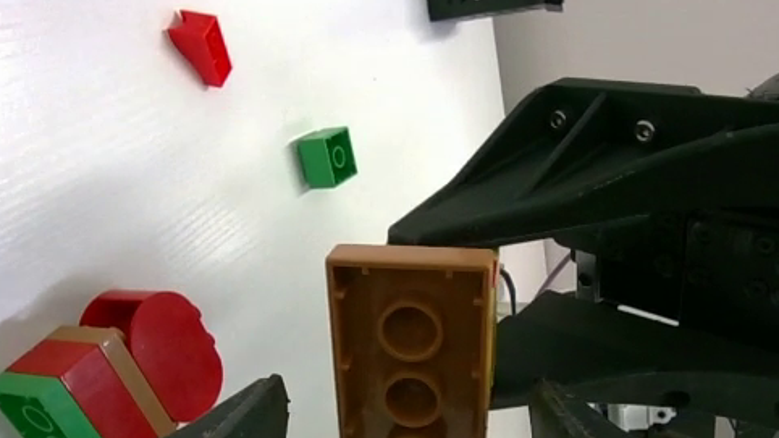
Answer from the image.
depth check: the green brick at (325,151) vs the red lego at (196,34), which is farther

The green brick

